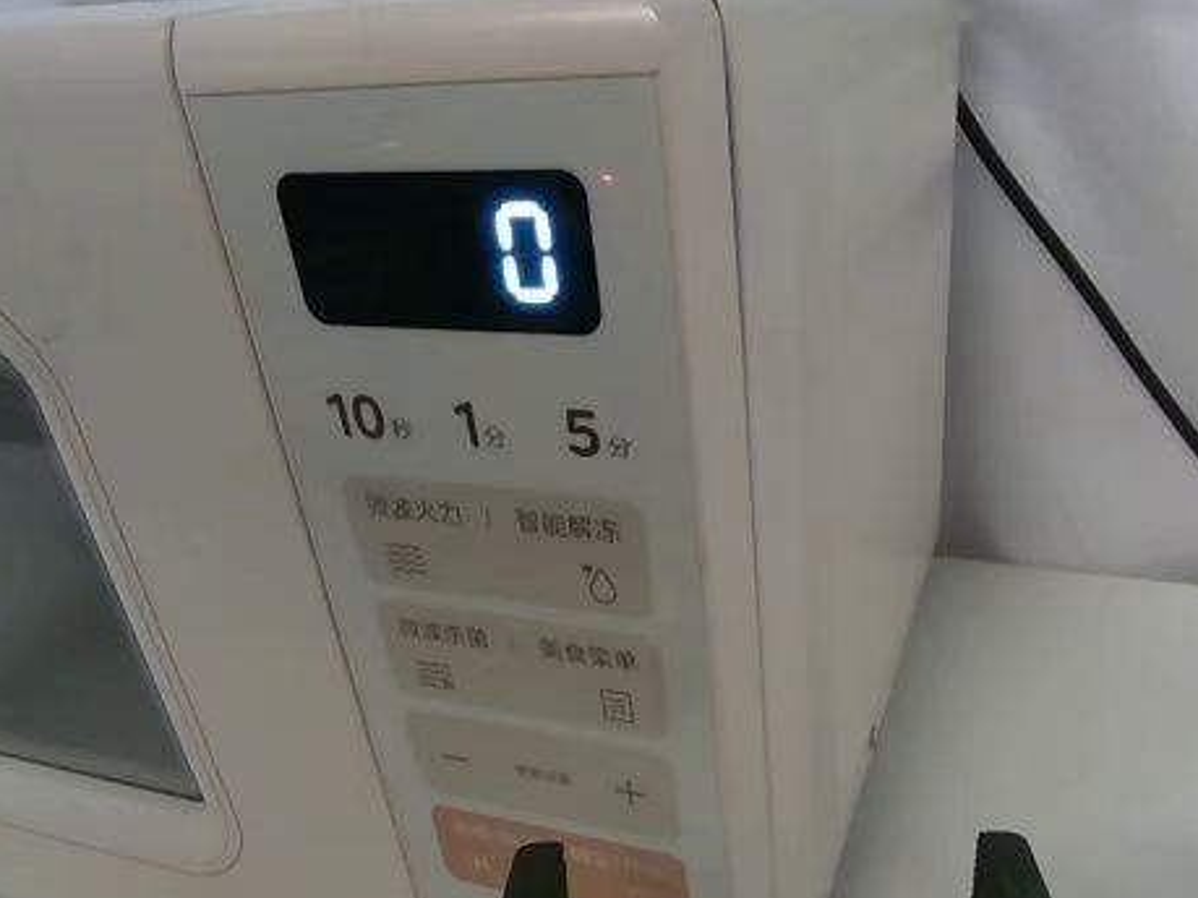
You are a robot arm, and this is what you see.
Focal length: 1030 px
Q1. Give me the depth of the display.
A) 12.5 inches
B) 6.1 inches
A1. B) 6.1 inches

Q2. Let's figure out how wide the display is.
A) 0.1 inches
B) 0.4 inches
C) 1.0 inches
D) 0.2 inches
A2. C) 1.0 inches

